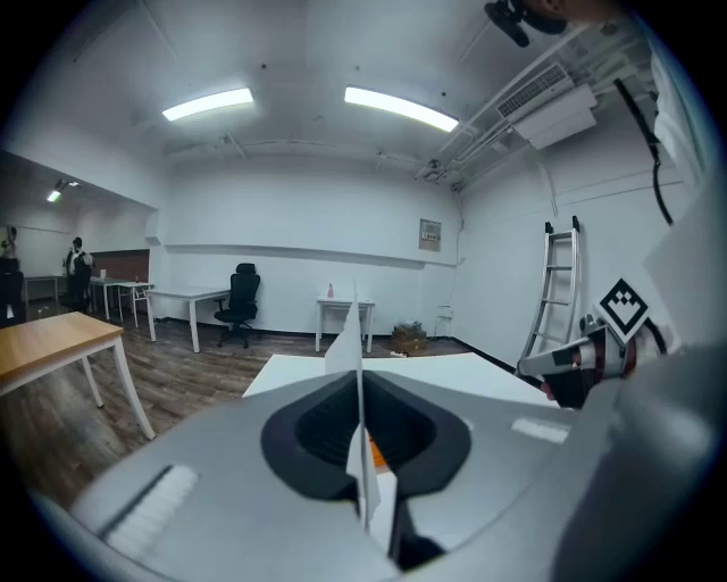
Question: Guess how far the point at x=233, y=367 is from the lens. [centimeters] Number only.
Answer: 140.4

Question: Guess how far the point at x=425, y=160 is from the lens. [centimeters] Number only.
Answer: 204.1

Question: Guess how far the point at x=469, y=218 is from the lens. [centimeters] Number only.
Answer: 235.8

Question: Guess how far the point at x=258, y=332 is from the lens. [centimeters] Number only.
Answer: 229.6

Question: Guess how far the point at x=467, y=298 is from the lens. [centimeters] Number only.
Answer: 238.7

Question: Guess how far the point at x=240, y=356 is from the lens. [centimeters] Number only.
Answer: 162.9

